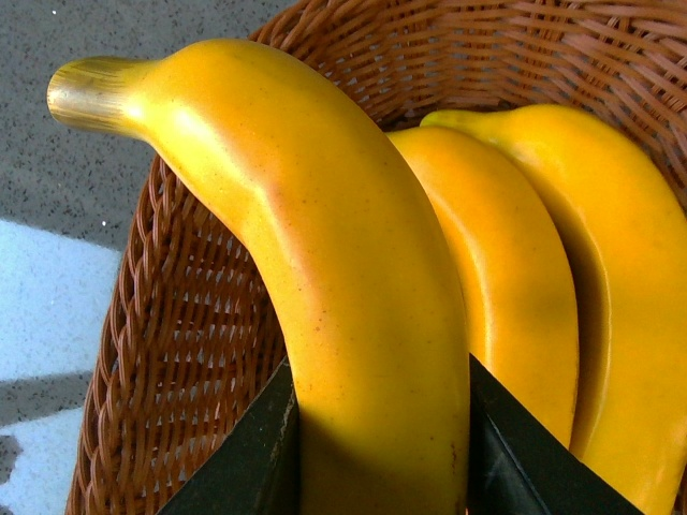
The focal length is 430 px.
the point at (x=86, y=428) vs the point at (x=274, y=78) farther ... The point at (x=86, y=428)
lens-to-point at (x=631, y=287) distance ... 14.1 cm
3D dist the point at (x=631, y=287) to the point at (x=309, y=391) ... 12.3 cm
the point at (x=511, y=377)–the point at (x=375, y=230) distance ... 9.6 cm
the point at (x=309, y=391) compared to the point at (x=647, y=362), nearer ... The point at (x=309, y=391)
